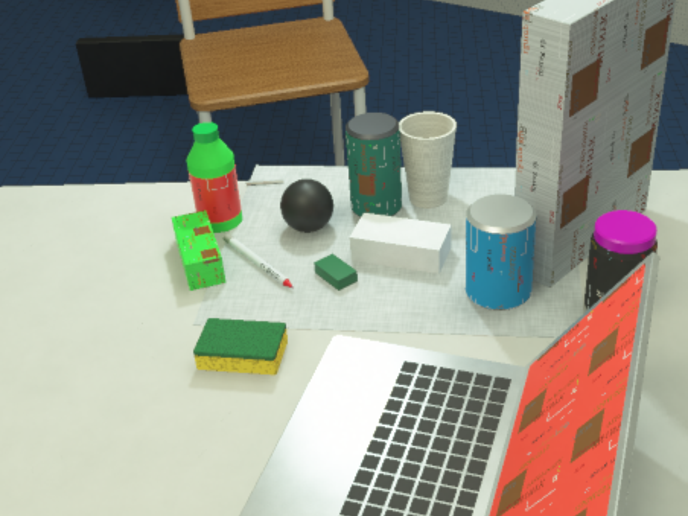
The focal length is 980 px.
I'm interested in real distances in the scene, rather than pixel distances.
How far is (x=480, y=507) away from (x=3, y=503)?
1.427 feet

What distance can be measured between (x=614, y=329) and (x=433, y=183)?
443 mm

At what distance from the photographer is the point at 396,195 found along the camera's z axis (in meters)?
1.230

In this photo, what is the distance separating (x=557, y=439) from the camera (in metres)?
0.796

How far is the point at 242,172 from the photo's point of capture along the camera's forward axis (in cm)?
295.6

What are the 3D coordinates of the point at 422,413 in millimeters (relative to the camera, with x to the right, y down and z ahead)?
(76, 150, 943)

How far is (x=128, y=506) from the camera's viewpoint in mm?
889

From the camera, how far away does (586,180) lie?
107.1 centimetres

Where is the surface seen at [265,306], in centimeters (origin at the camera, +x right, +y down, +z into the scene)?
(-8.9, 5.5, 111.3)

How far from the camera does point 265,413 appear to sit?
97.4 centimetres

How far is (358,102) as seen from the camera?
2.413 meters

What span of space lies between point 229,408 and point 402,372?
0.586ft

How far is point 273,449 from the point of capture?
0.934 m

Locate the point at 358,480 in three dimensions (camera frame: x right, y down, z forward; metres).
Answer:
(0.013, 0.200, 0.879)

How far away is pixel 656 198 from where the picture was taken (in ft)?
4.076
